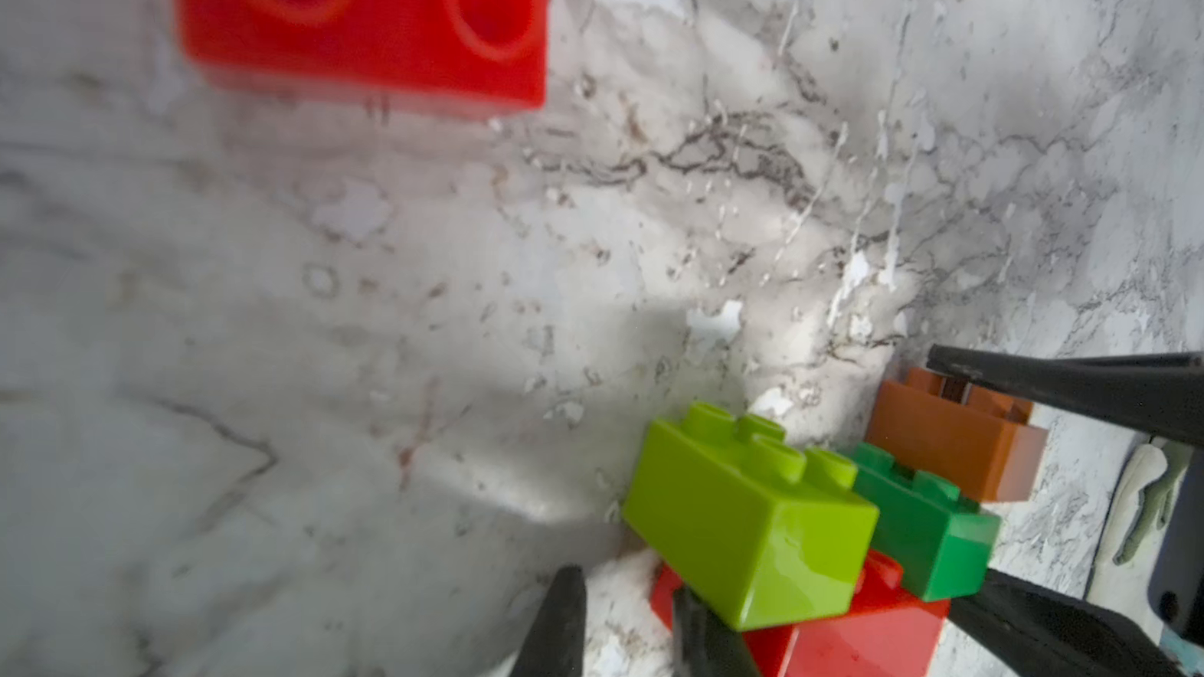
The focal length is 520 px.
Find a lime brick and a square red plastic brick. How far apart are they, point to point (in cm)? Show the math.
Lime brick: at (750, 510), depth ≈ 7.6 cm
Square red plastic brick: at (806, 676), depth ≈ 8.9 cm
Difference in the image plane ≈ 3.5 cm
Depth difference = 8.9 - 7.6 = 1.3 cm
Total distance = √(difference in the image plane² + depth difference²) = √(3.5² + 1.3²) = 3.7 cm
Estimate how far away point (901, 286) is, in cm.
14.2
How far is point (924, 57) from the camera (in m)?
0.129
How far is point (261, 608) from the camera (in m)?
0.069
